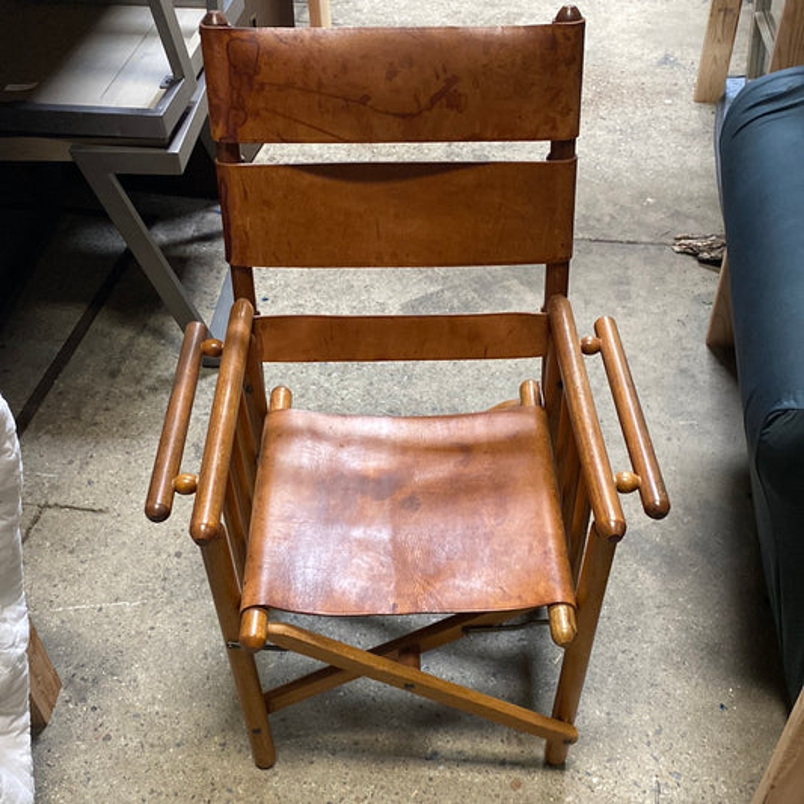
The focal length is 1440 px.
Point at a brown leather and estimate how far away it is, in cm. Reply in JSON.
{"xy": [394, 85], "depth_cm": 199.0}
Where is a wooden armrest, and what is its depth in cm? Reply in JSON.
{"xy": [224, 426], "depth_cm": 191.7}
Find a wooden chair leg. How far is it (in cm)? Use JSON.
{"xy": [581, 640], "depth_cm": 198.2}
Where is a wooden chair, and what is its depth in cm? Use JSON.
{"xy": [400, 471], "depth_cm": 213.5}
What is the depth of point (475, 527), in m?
2.044
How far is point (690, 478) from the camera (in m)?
2.637
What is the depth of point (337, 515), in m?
2.067
